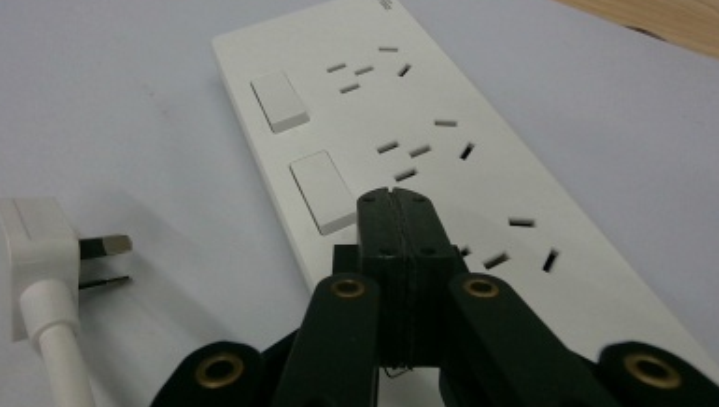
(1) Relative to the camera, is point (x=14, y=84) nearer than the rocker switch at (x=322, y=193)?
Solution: no
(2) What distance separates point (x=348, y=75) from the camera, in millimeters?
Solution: 155
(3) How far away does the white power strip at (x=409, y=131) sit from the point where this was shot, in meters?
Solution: 0.140
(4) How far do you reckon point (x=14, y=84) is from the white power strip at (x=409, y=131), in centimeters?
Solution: 19.6
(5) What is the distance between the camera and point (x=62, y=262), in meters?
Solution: 0.112
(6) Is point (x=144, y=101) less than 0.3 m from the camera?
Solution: yes
